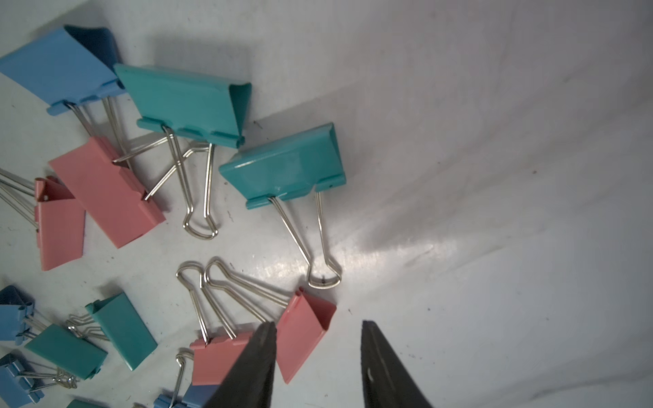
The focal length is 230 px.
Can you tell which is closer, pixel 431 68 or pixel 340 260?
pixel 431 68

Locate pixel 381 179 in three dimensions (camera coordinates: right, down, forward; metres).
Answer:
(0.029, -0.011, 0.103)

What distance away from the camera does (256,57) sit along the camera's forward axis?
9.5 cm

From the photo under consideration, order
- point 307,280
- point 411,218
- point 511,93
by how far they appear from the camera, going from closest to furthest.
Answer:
1. point 511,93
2. point 411,218
3. point 307,280

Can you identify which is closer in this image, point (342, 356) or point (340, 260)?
point (340, 260)

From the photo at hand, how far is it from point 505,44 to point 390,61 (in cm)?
3.8

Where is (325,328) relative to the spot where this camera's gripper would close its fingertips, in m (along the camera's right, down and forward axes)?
(0.003, 0.010, 0.025)

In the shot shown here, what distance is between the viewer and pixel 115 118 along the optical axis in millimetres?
118

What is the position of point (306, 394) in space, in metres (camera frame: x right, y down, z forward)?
(-0.008, 0.127, 0.164)

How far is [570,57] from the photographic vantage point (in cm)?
7.7

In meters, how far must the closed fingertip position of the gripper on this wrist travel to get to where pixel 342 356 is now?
0.066

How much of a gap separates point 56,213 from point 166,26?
0.125m

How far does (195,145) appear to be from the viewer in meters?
0.115

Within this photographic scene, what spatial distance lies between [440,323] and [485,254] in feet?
0.142

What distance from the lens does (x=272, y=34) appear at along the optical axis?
91 mm

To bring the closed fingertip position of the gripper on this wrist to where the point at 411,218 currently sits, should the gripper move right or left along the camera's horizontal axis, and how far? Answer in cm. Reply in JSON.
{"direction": "right", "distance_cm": 4.3}

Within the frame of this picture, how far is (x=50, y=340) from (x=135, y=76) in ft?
0.745

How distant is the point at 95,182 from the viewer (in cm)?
12.0

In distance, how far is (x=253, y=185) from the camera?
10.5 centimetres

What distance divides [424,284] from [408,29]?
4.15 inches

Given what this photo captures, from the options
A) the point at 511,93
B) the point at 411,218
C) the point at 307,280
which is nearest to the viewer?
the point at 511,93

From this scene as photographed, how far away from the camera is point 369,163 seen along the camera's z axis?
10.2cm

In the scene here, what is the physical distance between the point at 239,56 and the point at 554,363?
207 millimetres

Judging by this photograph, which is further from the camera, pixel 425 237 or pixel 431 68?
pixel 425 237

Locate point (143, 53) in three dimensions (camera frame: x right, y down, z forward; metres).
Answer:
(-0.080, -0.065, 0.105)

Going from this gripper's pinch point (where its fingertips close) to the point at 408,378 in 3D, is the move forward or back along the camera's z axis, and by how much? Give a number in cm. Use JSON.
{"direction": "back", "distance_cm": 3.0}

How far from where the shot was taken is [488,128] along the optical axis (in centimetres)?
8.8
